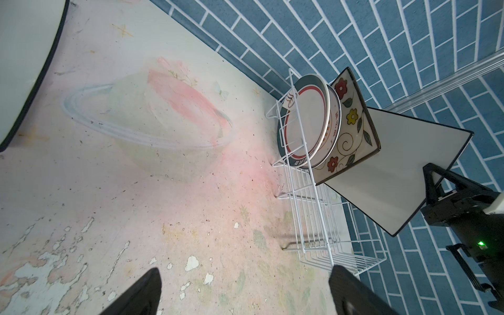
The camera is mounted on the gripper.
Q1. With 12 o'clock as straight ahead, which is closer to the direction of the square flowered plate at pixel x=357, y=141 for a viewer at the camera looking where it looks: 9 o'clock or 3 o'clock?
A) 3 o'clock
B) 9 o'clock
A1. A

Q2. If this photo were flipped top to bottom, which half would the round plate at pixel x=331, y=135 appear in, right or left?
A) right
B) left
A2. A

